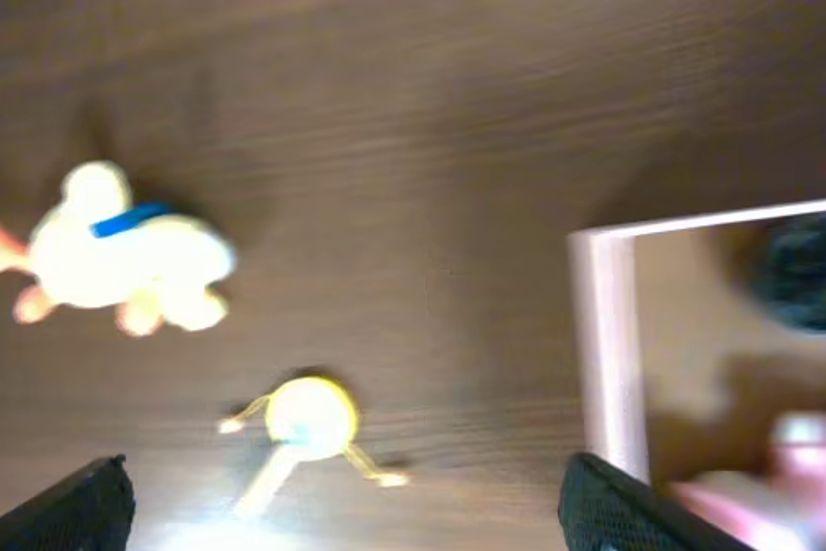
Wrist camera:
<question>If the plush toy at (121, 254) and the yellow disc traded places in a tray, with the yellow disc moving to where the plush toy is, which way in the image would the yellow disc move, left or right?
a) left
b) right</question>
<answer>a) left</answer>
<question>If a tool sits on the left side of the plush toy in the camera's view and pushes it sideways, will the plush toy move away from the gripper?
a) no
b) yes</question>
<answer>a) no</answer>
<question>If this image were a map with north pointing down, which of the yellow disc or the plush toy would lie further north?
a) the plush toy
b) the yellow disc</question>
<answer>b) the yellow disc</answer>
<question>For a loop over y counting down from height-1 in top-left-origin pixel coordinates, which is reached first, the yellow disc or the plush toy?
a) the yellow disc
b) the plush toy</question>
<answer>a) the yellow disc</answer>
